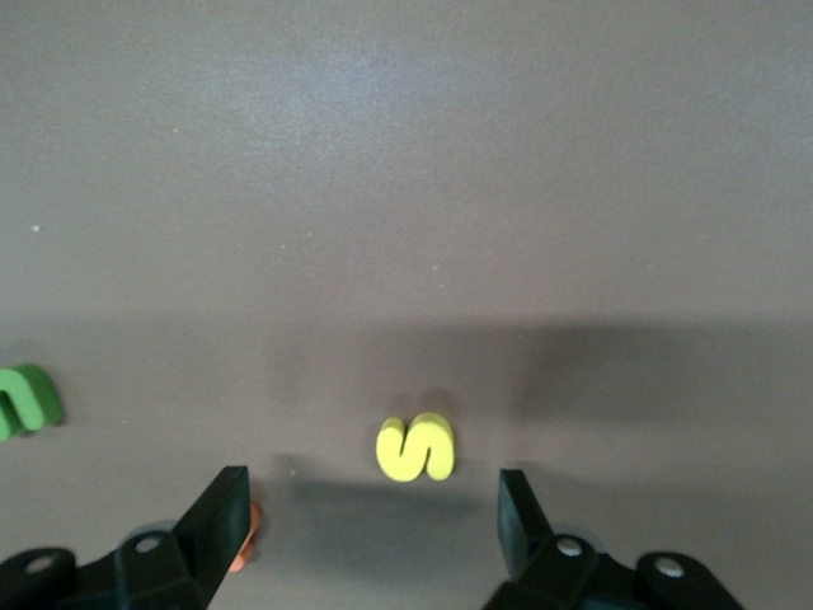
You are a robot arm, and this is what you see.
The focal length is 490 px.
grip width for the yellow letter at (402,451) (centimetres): 2.5
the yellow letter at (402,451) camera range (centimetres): 15.9
